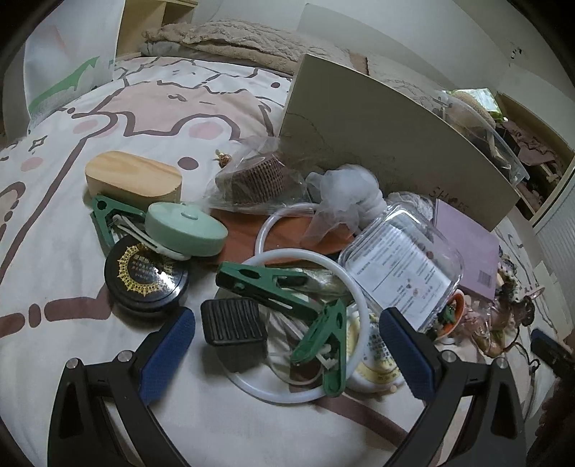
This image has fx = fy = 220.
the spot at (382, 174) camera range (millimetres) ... 170
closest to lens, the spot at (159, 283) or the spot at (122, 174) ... spot at (159, 283)
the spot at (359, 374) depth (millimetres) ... 95
